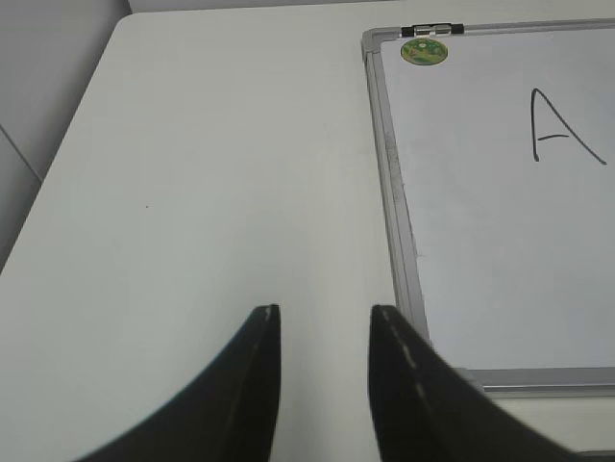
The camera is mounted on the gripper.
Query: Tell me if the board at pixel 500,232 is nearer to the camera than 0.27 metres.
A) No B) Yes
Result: A
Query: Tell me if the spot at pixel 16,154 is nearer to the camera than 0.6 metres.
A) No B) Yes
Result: B
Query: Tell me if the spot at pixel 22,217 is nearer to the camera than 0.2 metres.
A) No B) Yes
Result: A
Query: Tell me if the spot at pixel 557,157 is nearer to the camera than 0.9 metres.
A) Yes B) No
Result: A
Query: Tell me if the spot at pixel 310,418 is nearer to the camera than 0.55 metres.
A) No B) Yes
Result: B
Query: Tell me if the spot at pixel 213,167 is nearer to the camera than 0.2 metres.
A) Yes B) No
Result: B
